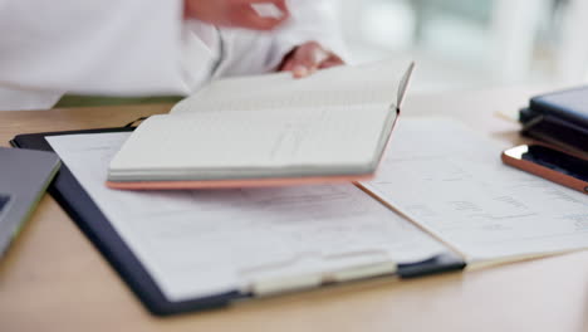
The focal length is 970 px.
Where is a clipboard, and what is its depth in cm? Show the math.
Pixel: (135, 265)
Edge pixels: (10, 141), (459, 269)
Size in the image = sqrt((459 - 10)^2 + (269 - 141)^2) = 467 px
True size: about 33.2 cm
Depth = focal length * true size / size in the image = 970 * 33.2 / 467 = 69.0 cm
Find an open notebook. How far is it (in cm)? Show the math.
Pixel: (269, 132)
Edge pixels: (111, 162), (400, 105)
Size in the image = sqrt((400 - 111)^2 + (162 - 105)^2) = 295 px
True size: about 23.8 cm
Depth = focal length * true size / size in the image = 970 * 23.8 / 295 = 78.3 cm
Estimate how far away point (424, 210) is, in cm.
77.1
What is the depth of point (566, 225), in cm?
77.7
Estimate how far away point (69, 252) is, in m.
0.690
